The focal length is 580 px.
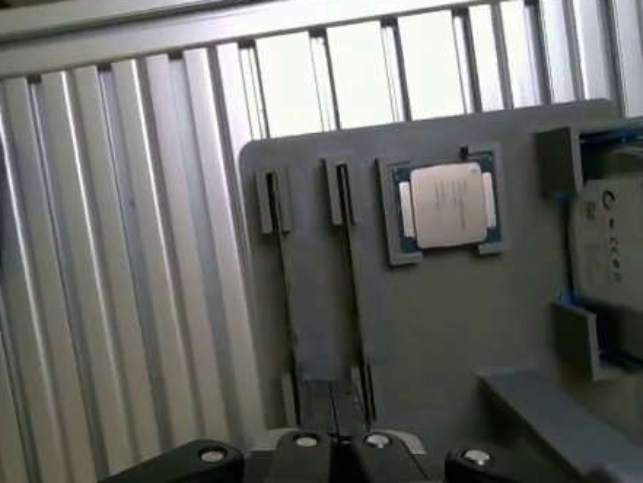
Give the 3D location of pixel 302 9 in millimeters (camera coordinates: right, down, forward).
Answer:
(-11, -130, 318)

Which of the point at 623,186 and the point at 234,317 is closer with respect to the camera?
the point at 623,186

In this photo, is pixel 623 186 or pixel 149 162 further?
pixel 149 162

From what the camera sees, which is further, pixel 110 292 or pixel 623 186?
pixel 110 292

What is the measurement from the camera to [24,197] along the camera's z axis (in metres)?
0.317

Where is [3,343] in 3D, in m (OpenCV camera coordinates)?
(-0.186, 0.060, 0.322)

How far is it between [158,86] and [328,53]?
0.322 feet

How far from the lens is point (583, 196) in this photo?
298mm

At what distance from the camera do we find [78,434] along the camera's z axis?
1.070ft

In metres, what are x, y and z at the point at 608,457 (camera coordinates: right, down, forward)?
(0.100, 0.075, 0.208)

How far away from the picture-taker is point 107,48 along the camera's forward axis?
1.031 feet

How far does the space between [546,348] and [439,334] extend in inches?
2.37

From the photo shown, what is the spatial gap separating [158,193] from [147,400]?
12.0cm

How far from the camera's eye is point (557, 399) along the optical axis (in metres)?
0.281

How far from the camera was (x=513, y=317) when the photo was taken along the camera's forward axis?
327 millimetres

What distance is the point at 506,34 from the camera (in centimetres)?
32.5

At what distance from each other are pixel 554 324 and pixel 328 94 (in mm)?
180

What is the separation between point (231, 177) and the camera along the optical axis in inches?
12.70

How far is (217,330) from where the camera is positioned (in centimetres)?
32.8

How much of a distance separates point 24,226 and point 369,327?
20.5 cm

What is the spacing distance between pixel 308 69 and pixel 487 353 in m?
0.188
